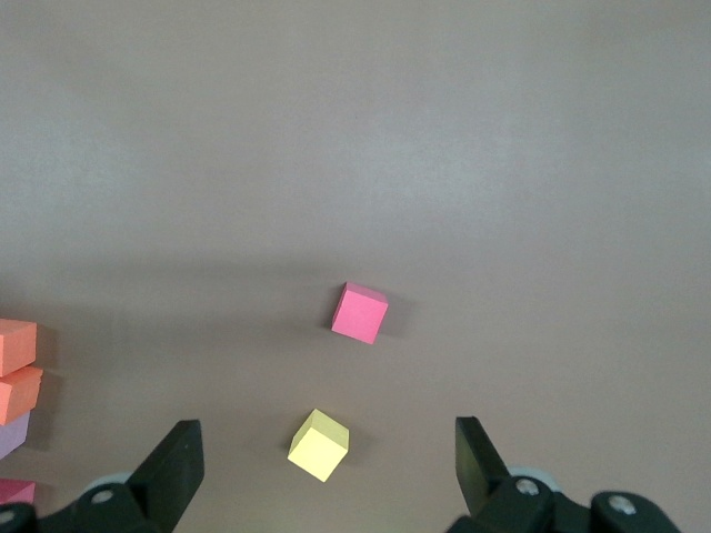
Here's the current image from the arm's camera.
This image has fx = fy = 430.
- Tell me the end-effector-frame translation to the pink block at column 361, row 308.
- right by 19 mm, then down by 40 mm, then forward by 404 mm
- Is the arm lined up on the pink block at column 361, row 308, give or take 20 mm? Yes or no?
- no
